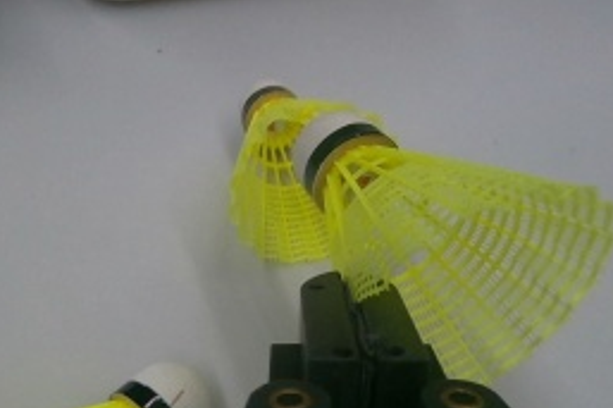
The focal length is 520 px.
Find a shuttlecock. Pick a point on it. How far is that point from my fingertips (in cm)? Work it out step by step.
Where the fingertips would meet: at (340, 311), depth ≈ 11.2 cm
Shuttlecock: at (277, 218), depth ≈ 20.2 cm
Ahead = object depth - fingertip depth = 20.2 - 11.2 = 9.0 cm
Right of the fingertips ≈ -1.7 cm
Down from the fingertips ≈ -3.1 cm
Total distance = √(ahead² + right² + down²) = √(9.0² + (-1.7)² + (-3.1)²) = 9.7 cm
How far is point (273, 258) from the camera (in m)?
0.204
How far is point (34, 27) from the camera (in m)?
0.265
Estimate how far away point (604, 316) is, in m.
0.203
